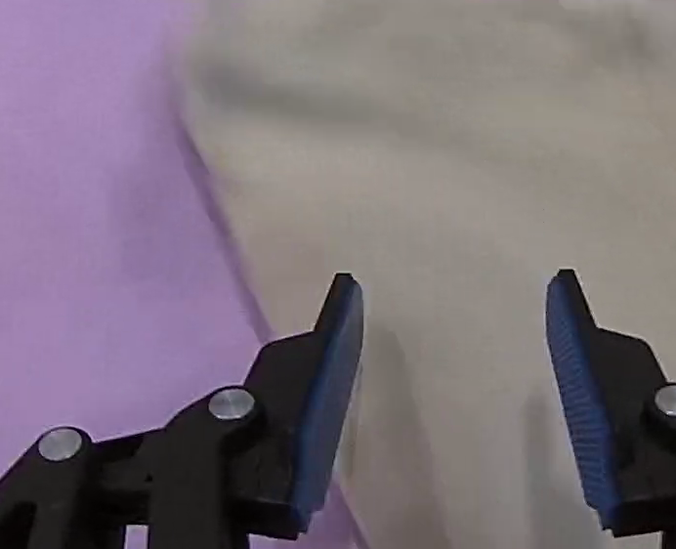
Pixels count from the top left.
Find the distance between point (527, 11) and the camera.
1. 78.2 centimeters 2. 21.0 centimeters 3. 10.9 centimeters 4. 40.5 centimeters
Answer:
2. 21.0 centimeters
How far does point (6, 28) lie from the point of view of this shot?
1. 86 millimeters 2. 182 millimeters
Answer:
2. 182 millimeters
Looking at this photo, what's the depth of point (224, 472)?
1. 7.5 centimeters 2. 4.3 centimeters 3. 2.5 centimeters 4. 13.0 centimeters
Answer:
1. 7.5 centimeters
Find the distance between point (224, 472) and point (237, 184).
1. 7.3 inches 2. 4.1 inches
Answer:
2. 4.1 inches
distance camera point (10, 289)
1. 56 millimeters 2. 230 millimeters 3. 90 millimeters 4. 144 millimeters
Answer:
4. 144 millimeters
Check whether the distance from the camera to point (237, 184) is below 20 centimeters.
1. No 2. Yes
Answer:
2. Yes
